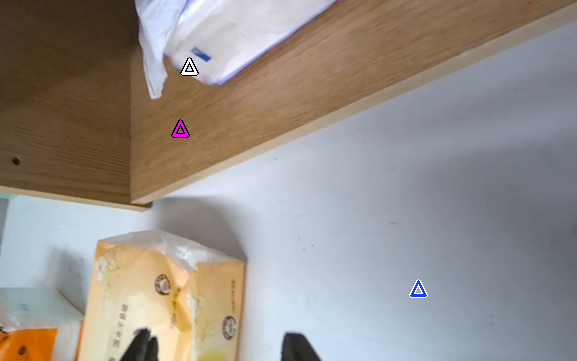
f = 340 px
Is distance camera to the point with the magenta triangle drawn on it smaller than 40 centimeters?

Yes

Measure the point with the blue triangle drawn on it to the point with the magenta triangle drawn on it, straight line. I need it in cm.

Taking depth into account, the point with the blue triangle drawn on it and the point with the magenta triangle drawn on it are 15.7 centimeters apart.

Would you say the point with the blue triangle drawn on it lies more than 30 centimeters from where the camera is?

No

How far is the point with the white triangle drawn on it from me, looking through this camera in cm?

In this image, the depth of the point with the white triangle drawn on it is roughly 17.1 centimeters.

